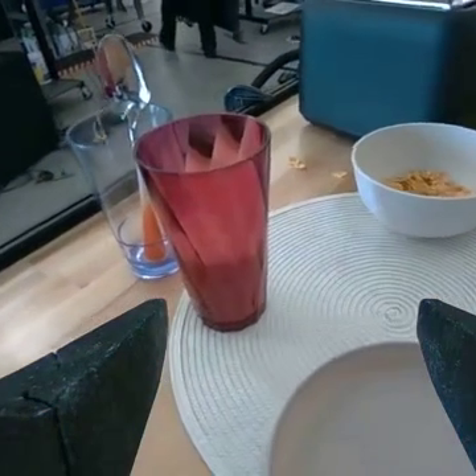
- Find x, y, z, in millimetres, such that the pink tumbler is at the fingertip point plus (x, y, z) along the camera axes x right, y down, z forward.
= (-37, -33, 160)
